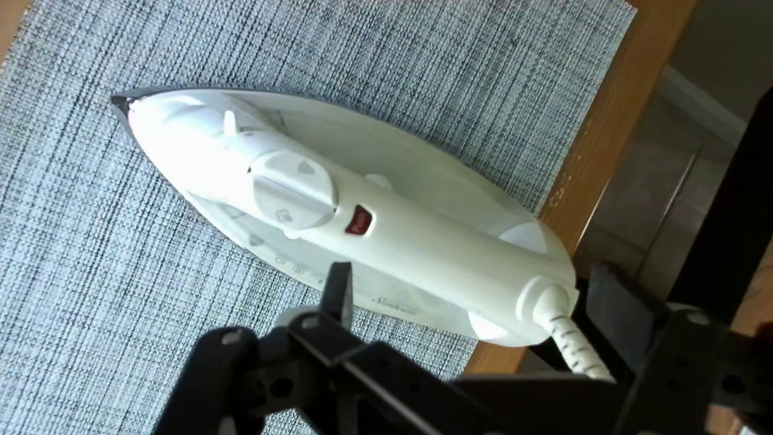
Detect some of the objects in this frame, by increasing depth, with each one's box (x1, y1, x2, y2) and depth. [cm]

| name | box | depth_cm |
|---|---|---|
| white clothes iron | [112, 89, 609, 378] | 16.5 |
| gray woven placemat | [0, 0, 633, 434] | 25.8 |

